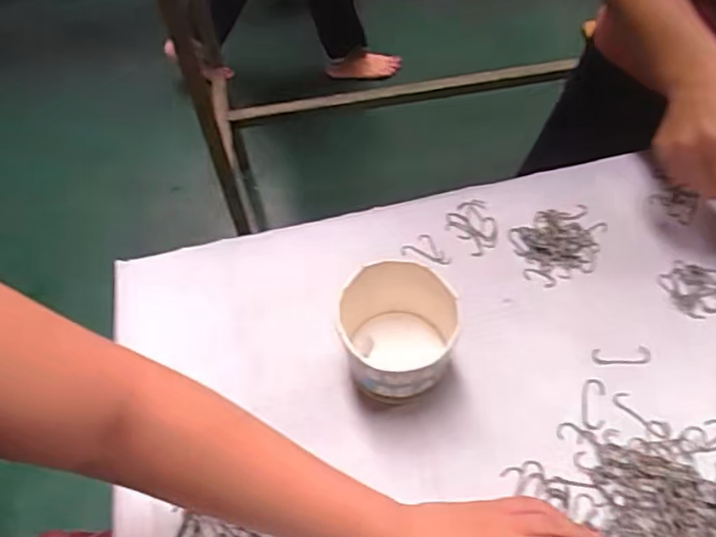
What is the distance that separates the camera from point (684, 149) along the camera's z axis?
1.667 ft

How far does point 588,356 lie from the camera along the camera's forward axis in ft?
1.664

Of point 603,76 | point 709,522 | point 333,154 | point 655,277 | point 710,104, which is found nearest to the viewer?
point 709,522

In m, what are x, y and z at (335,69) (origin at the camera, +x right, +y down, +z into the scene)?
(-0.071, -0.631, 1.975)

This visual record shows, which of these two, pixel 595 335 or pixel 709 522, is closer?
pixel 709 522

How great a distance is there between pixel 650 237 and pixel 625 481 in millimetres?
238

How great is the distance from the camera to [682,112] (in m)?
0.515

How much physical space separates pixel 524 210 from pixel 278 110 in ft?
3.111

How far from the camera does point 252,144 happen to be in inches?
67.49

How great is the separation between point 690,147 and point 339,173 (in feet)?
4.312

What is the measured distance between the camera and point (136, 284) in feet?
1.864

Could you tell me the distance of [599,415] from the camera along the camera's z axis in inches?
18.78

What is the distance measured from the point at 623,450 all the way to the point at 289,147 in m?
1.401

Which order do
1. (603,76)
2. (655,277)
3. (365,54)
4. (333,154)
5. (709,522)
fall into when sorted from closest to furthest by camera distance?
(709,522) < (655,277) < (603,76) < (333,154) < (365,54)

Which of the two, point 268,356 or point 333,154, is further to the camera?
point 333,154

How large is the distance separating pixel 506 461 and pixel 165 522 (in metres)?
0.250

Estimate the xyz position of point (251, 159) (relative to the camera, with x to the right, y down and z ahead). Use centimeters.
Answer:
(-29.8, -30.5, 174.2)

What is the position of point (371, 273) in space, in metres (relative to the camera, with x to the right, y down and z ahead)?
(0.010, 0.004, 0.488)

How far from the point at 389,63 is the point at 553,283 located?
156.0 centimetres

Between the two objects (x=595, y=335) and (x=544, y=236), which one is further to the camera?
(x=544, y=236)

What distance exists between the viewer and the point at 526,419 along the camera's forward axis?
48.0 centimetres

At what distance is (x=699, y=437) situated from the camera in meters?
0.464

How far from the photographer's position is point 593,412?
47.9 centimetres
